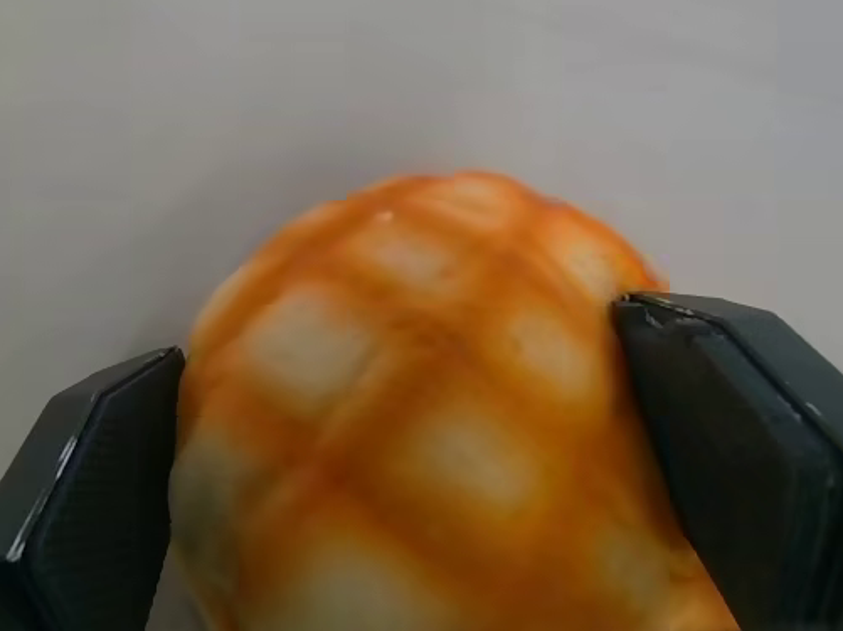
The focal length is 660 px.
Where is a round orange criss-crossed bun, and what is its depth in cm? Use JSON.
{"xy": [416, 433], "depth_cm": 7.1}
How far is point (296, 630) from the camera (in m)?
0.07
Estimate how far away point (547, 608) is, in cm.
7.0
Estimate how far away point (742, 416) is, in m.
0.07
